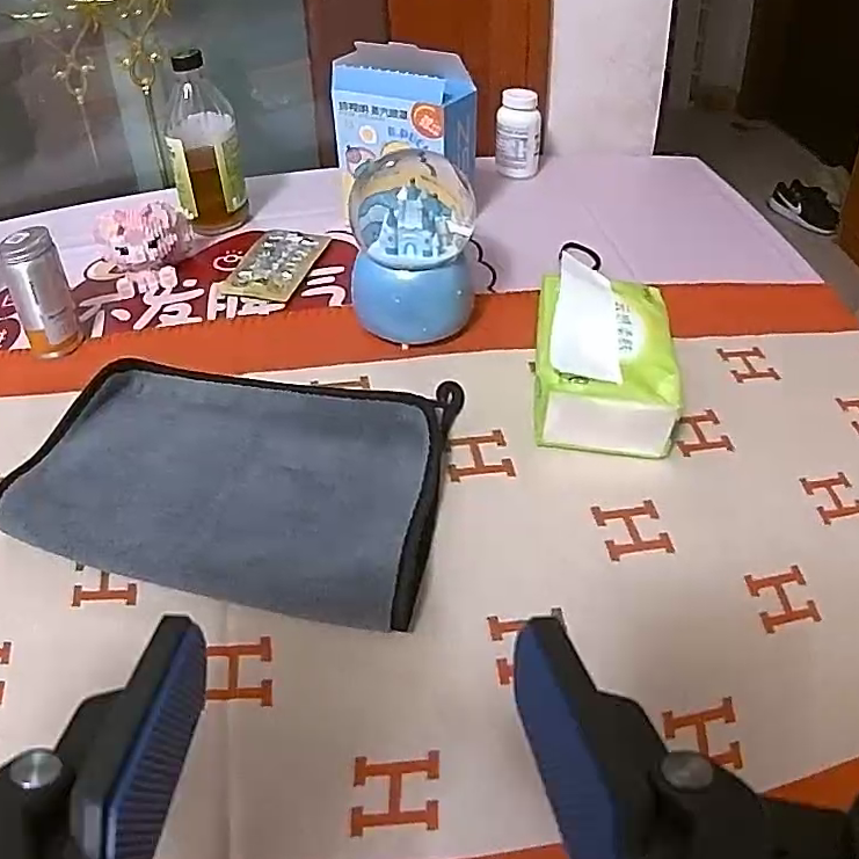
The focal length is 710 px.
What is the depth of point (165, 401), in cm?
53.6
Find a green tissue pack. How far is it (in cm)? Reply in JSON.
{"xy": [610, 388], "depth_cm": 45.1}
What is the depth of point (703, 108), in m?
2.861
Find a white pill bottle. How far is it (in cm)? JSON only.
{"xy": [519, 122], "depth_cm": 72.3}
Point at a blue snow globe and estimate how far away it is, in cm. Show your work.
Location: (410, 201)
Endpoints: (359, 246), (467, 246)
Apparent span = 467 - 359 = 108 px
Real span: about 8.4 cm
Distance = focal length * real span / apparent span = 710 * 8.4 / 108 = 55.2 cm
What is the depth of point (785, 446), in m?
0.478
